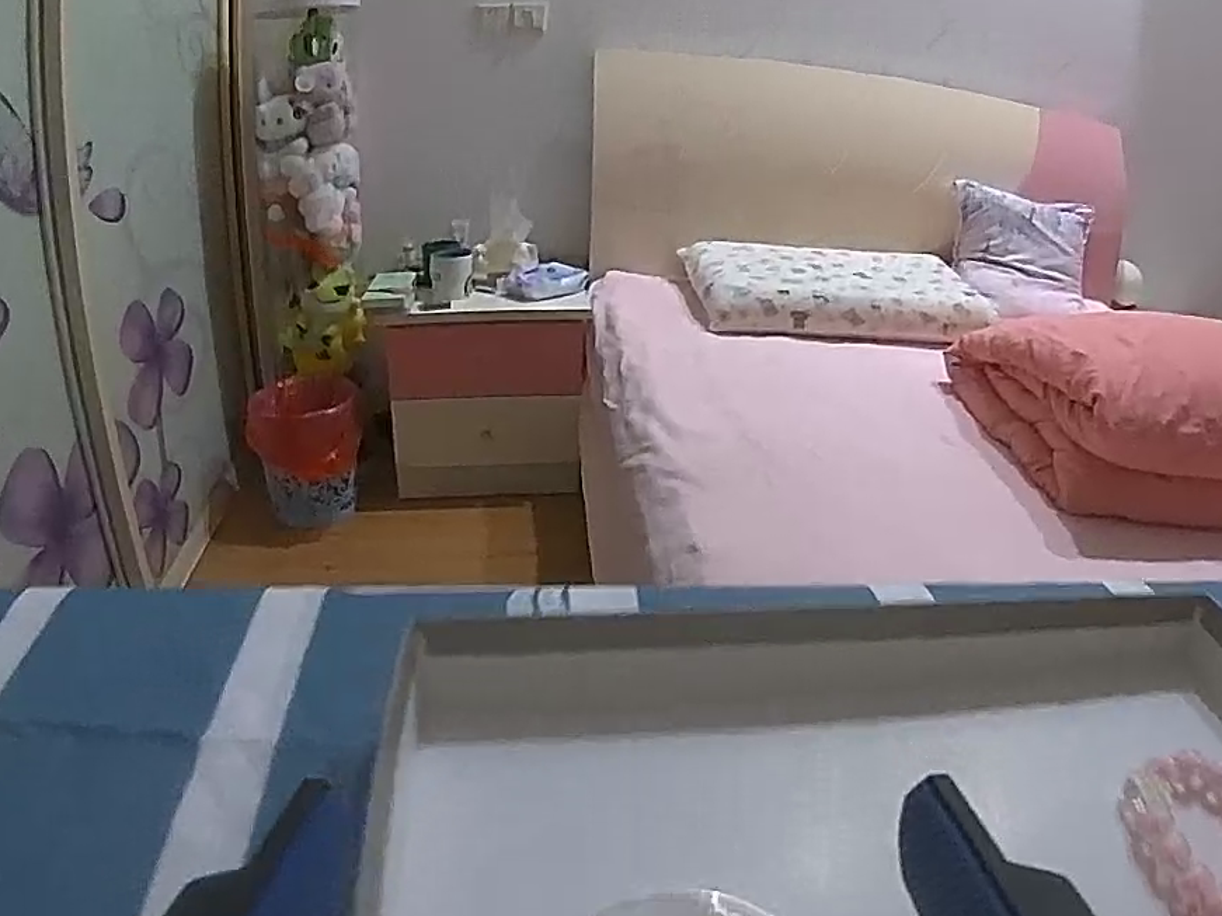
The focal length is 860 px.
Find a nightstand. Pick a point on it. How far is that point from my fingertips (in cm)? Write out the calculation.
Where the fingertips would meet: pixel (628, 797), depth ≈ 13.1 cm
Nightstand: pixel (487, 376), depth ≈ 181.2 cm
Forward = object depth - fingertip depth = 181.2 - 13.1 = 168.1 cm
Right of the fingertips ≈ -30.7 cm
Down from the fingertips ≈ -45.8 cm
Distance = sqrt(forward^2 + right^2 + down^2) = sqrt(168.1^2 + (-30.7)^2 + (-45.8)^2) = 176.9 cm
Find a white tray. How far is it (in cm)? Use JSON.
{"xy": [564, 769], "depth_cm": 26.3}
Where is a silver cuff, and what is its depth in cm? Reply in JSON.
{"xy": [674, 915], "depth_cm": 21.8}
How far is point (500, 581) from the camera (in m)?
1.678
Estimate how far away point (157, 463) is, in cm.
150.5
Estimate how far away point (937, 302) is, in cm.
166.5
